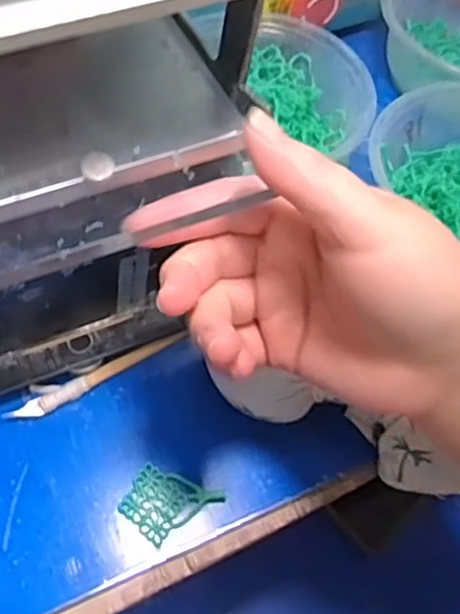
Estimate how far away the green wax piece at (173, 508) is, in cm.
30.2
